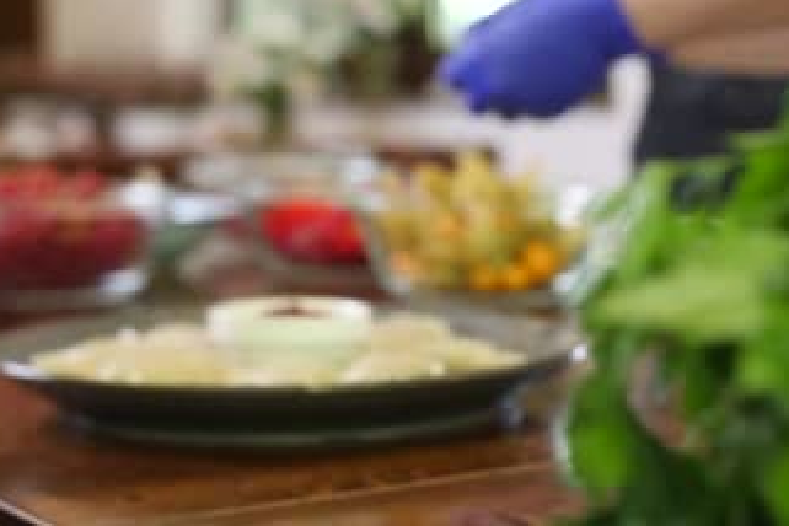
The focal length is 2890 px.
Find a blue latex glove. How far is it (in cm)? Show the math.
Pixel: (544, 47)
Edges: (458, 92), (620, 8)
Apparent size = sqrt((620 - 458)^2 + (92 - 8)^2) = 182 px
Physical size ≈ 11.8 cm
Distance from the camera = focal length * physical size / apparent size = 2890 * 11.8 / 182 = 187.4 cm
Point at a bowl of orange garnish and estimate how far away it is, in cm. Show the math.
Pixel: (475, 234)
Edges: (365, 224), (583, 244)
Apparent size = sqrt((583 - 365)^2 + (244 - 224)^2) = 219 px
Physical size ≈ 14.6 cm
Distance from the camera = focal length * physical size / apparent size = 2890 * 14.6 / 219 = 192.7 cm
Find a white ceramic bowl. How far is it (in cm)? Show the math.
Pixel: (291, 325)
Edges: (207, 325), (369, 325)
Apparent size = 369 - 207 = 162 px
Physical size ≈ 8.4 cm
Distance from the camera = focal length * physical size / apparent size = 2890 * 8.4 / 162 = 149.9 cm
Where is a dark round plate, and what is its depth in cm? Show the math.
Pixel: (283, 404)
Edges: (3, 374), (573, 355)
Apparent size = sqrt((573 - 3)^2 + (374 - 355)^2) = 570 px
Physical size ≈ 28.9 cm
Distance from the camera = focal length * physical size / apparent size = 2890 * 28.9 / 570 = 146.5 cm
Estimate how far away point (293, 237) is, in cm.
210.2
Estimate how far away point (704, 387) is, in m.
1.008
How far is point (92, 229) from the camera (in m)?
1.951
